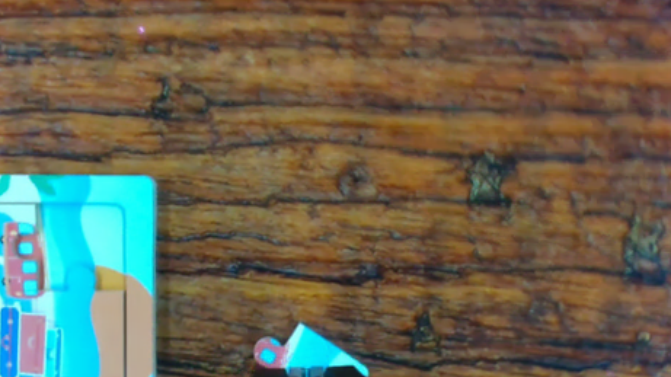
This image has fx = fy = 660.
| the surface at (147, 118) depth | 305 mm |
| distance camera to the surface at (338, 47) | 305 mm |
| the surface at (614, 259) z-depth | 305 mm |
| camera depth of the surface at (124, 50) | 305 mm |
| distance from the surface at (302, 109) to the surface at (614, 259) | 159 mm |
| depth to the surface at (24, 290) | 301 mm |
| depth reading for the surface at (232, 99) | 305 mm |
